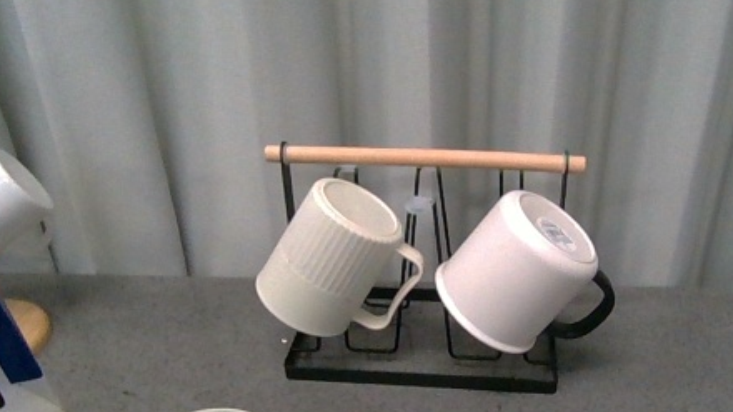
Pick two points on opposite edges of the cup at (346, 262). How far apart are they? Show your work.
Physical size ~ 11.6 cm
Opposite edges: (303, 333), (384, 202)
Apparent size = sqrt((384 - 303)**2 + (333 - 202)**2) = 154 px
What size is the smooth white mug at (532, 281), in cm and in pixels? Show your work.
Physical size ~ 11.3 cm
Opposite edges: (479, 340), (581, 227)
Apparent size = sqrt((581 - 479)**2 + (340 - 227)**2) = 152 px
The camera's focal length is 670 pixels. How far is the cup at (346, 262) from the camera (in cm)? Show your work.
Distance from the camera = focal length * physical size / apparent size = 670 * 11.6 / 154 = 50.5 cm
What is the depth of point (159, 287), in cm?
67.7
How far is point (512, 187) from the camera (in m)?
0.562
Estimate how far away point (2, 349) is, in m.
0.295
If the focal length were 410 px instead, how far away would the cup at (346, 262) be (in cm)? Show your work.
Distance from the camera = focal length * physical size / apparent size = 410 * 11.6 / 154 = 30.9 cm
